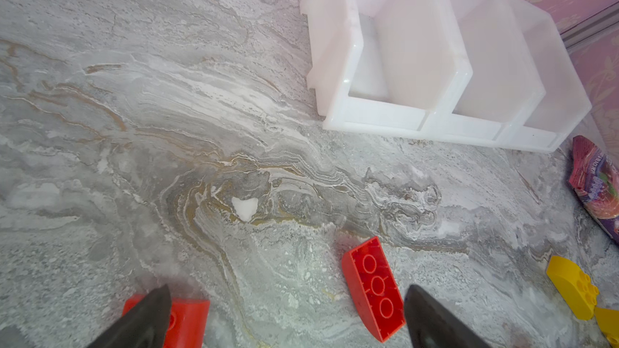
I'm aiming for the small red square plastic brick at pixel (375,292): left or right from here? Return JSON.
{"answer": "right"}
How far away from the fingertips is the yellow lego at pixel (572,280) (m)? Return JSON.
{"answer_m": 0.402}
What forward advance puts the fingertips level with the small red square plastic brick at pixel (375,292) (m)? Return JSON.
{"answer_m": 0.063}
